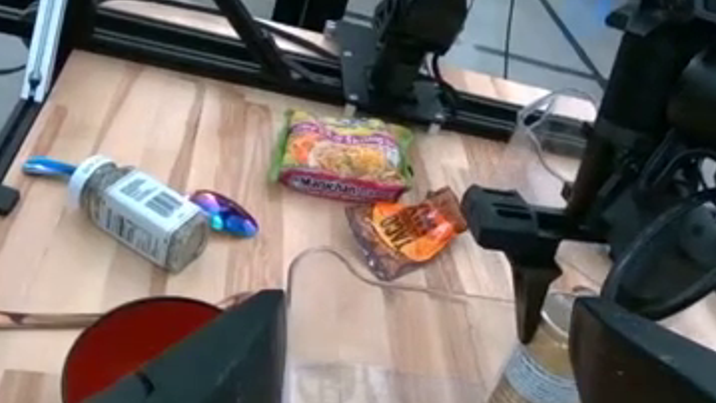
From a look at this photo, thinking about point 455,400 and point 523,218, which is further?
point 455,400

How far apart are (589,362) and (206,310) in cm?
34.1

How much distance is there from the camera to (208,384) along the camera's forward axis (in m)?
0.071

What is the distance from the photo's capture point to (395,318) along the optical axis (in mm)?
545

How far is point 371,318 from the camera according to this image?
537 mm

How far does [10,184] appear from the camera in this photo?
0.530 m

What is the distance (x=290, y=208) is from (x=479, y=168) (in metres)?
0.265

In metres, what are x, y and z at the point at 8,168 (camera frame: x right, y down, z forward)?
(-0.290, -0.027, 0.542)

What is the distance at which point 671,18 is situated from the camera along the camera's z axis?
0.323 m

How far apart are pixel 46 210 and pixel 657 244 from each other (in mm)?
446

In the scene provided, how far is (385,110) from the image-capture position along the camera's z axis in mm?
759

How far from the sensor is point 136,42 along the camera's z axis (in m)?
0.719

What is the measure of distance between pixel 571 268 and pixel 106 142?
473 mm

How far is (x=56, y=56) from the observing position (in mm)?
661

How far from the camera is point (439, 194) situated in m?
0.632

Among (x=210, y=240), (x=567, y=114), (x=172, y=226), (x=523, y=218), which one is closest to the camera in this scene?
(x=523, y=218)

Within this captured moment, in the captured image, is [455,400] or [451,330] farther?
[451,330]

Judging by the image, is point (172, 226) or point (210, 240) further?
point (210, 240)

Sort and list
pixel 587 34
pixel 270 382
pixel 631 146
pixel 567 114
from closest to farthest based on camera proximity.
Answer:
pixel 270 382 < pixel 631 146 < pixel 567 114 < pixel 587 34

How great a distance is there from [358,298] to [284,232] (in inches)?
3.62

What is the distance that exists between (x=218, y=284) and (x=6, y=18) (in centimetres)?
39.8

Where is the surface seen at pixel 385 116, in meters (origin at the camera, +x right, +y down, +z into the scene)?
(0.033, -0.099, 0.765)

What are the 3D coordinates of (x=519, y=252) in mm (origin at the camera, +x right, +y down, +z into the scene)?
(95, 30, 377)
